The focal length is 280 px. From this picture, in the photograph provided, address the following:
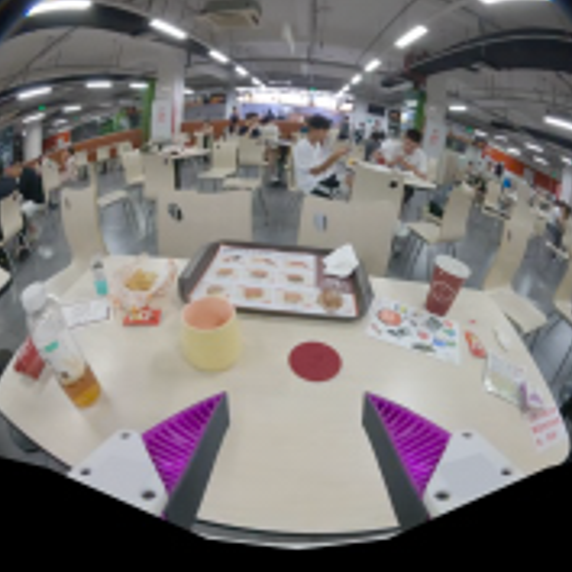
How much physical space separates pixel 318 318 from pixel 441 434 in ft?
1.54

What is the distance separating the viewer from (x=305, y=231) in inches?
36.14

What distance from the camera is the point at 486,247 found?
351.5cm

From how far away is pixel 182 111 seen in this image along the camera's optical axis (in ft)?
19.65

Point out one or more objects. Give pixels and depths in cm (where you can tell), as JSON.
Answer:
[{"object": "reddish-brown cylindrical cup", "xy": [447, 282], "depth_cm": 54.6}, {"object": "clear plastic water bottle", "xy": [37, 334]}, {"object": "broad cream-coloured round-edged table", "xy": [276, 450], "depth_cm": 32.7}, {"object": "translucent orange-yellow plastic cup", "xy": [214, 334], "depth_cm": 39.6}, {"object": "small round dark-red coaster", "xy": [315, 360], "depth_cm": 47.0}]

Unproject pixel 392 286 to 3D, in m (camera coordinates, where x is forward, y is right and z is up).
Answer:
(0.692, 0.274, 0.001)

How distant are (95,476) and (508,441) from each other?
54.0 cm

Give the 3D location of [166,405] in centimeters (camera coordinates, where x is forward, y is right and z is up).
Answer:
(36.8, -18.0, -17.7)

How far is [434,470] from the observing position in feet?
0.23

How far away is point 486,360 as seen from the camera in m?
0.47

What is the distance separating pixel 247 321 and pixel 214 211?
523 millimetres

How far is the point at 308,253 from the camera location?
0.79 m

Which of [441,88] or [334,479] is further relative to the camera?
[441,88]

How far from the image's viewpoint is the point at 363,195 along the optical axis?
1.81 meters

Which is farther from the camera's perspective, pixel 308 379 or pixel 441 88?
pixel 441 88

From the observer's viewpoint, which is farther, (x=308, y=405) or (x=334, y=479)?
(x=308, y=405)

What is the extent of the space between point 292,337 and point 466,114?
28.237ft

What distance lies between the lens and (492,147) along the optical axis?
5.52 metres
